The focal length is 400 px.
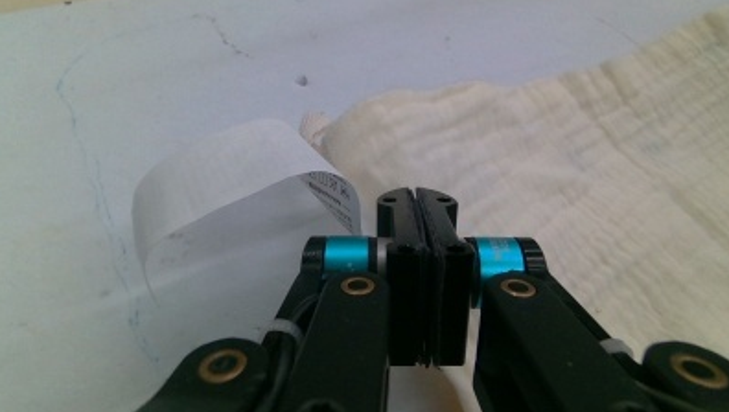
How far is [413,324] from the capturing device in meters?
0.083

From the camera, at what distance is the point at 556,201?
0.538ft

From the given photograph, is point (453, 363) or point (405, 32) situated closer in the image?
point (453, 363)

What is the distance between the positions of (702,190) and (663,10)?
17.0 centimetres

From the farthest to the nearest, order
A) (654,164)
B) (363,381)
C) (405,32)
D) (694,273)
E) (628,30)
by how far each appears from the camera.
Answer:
1. (628,30)
2. (405,32)
3. (654,164)
4. (694,273)
5. (363,381)

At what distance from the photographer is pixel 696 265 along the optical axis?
15.5cm

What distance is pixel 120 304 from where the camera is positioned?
0.123 meters

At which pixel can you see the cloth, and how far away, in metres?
(575, 159), 0.179 metres

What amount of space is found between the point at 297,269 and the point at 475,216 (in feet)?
0.233

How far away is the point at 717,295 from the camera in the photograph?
0.487ft

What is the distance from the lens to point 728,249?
161 mm

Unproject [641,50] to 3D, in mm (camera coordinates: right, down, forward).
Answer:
(163, -92, 229)

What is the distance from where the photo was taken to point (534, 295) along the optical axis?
7.0cm

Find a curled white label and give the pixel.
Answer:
[232, 179]

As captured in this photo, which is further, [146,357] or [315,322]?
[146,357]

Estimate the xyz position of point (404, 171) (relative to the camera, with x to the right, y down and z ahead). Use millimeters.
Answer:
(15, -13, 155)

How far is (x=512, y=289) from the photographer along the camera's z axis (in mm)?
73

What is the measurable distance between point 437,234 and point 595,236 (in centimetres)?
10.5

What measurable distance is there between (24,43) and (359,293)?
0.205m
